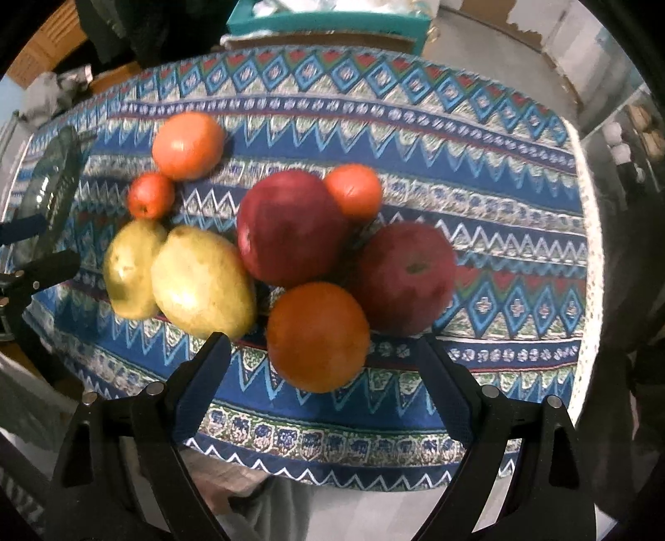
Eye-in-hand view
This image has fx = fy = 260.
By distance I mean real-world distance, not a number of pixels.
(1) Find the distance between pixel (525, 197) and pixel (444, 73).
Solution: ~14.9 centimeters.
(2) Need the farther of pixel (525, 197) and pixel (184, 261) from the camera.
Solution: Pixel (525, 197).
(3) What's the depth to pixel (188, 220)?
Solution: ~20.2 centimeters.
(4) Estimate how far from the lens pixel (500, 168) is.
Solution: ~18.7 centimeters.
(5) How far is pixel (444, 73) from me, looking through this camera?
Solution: ~18.3 centimeters.
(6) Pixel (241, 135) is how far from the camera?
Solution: ~21.0 centimeters.
